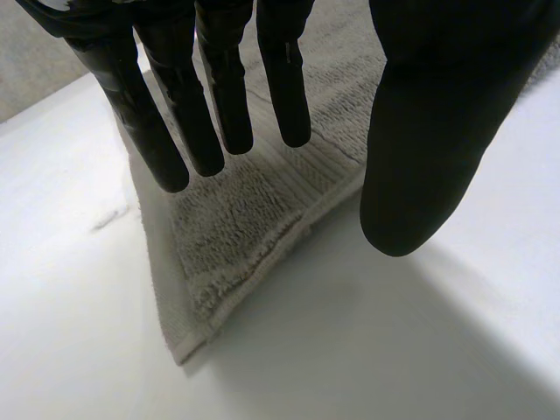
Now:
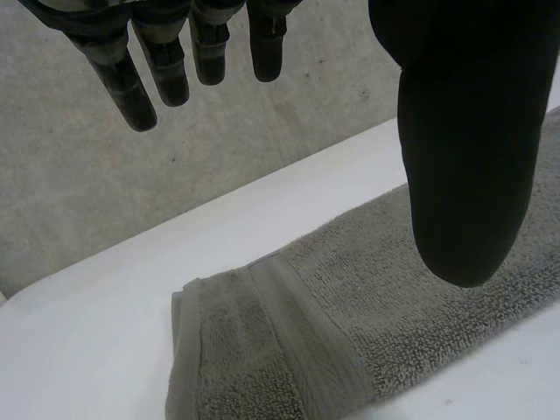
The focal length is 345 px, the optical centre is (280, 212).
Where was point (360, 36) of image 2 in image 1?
out of view
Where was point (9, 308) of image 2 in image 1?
out of view
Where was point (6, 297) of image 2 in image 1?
out of view
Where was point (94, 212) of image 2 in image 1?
[32, 51]
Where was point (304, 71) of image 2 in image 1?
out of view
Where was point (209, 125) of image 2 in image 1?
out of view
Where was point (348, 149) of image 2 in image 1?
out of view
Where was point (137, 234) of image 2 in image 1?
[84, 75]
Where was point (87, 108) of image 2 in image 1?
out of view
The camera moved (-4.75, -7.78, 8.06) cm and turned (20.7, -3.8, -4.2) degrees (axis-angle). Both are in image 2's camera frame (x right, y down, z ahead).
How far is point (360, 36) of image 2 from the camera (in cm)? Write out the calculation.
In image 1: out of view, so can't triangulate
Depth ≈ 70.1 cm
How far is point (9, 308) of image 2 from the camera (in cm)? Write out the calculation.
In image 1: out of view, so can't triangulate
Depth ≈ 53.6 cm
